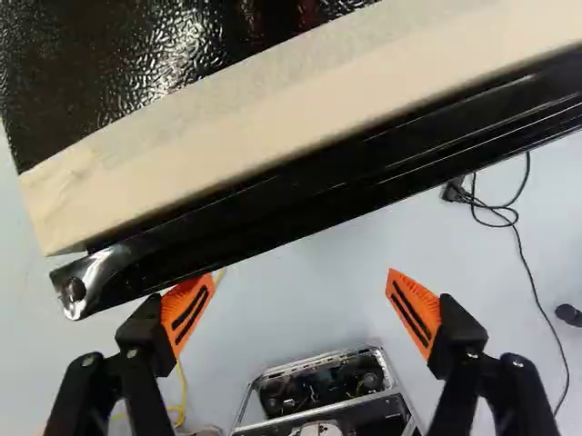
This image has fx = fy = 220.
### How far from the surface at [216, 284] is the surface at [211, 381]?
44.5 cm

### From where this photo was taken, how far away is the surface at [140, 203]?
11.5 cm

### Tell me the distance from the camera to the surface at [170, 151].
11.3 cm

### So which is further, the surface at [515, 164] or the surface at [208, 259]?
The surface at [515, 164]

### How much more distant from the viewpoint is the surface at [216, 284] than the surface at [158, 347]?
82.2 cm

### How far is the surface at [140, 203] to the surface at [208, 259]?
4.6 cm

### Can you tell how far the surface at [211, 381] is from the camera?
95.9 cm

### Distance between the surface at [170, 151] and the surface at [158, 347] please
10.2 cm

